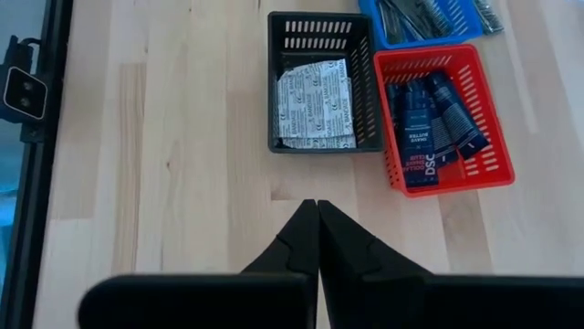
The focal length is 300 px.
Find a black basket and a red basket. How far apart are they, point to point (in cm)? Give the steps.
Black basket: pixel (313, 37), depth: about 33.9 cm
Red basket: pixel (402, 65), depth: about 32.2 cm
Gap in the image plane: about 10.4 cm
Depth gap = 33.9 - 32.2 = 1.7 cm
Straight-line distance = sqrt(gap in the image plane^2 + depth gap^2) = sqrt(10.4^2 + 1.7^2) = 10.5 cm
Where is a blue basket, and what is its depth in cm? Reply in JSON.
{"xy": [465, 19], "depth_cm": 32.9}
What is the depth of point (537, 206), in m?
0.334
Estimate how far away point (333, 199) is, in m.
0.324
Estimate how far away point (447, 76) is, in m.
0.331
